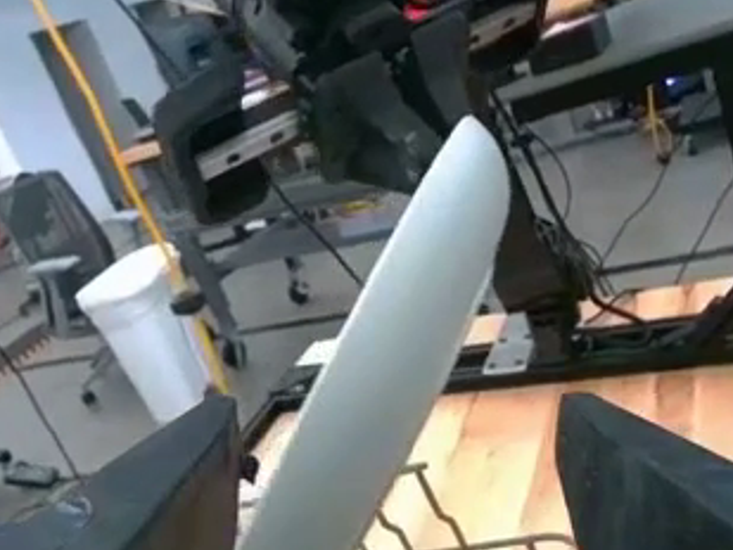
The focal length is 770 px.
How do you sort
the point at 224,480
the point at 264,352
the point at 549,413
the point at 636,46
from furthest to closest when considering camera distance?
the point at 264,352 → the point at 636,46 → the point at 549,413 → the point at 224,480

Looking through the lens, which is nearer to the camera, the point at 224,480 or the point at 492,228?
the point at 224,480

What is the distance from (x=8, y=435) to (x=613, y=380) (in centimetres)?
328.3

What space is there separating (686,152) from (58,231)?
3.026 metres

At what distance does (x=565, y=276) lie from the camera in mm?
784

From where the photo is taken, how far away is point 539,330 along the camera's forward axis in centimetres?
83.9

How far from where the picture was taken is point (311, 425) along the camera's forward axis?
0.181 metres

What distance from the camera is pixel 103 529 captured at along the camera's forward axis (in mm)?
65

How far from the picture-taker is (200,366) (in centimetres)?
309.4

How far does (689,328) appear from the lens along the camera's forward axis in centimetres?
78.3

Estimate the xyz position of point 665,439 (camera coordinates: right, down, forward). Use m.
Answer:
(0.035, 0.019, 0.090)

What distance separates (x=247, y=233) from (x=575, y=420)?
11.582ft

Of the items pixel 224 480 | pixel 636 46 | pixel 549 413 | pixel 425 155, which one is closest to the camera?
pixel 224 480

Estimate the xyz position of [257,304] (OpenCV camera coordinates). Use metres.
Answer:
(-0.551, 0.151, 3.858)

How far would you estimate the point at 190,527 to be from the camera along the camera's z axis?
2.98 inches

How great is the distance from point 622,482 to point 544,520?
0.592 m

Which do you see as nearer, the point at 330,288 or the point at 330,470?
the point at 330,470

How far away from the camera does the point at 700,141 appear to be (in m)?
3.735

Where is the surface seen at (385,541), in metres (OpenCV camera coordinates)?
(0.016, 0.237, 0.678)

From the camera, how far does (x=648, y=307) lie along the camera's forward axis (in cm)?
88.5

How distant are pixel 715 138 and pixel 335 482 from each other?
155.60 inches

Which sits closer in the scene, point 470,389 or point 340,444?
point 340,444

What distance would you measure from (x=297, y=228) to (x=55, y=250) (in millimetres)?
1179
